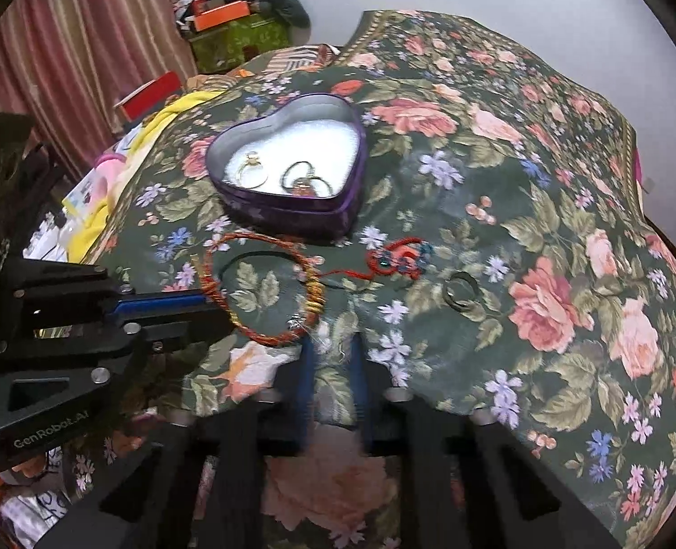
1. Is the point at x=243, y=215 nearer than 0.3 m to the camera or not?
yes
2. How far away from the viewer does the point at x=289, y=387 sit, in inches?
3.2 in
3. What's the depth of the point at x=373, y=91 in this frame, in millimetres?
196 mm
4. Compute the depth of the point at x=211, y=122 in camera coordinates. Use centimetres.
22.3 cm
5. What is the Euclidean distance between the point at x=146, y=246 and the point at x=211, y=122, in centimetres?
15.3 cm
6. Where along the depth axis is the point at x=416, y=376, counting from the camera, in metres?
0.115 m
